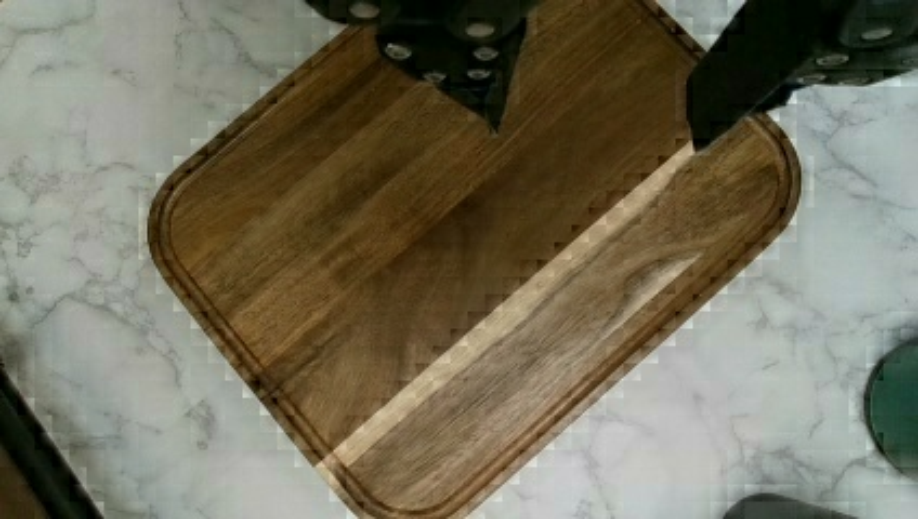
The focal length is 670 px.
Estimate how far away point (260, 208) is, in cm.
47.1
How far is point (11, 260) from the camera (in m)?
0.483
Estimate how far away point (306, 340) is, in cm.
45.5
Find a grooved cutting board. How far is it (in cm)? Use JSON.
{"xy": [431, 273], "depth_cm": 45.8}
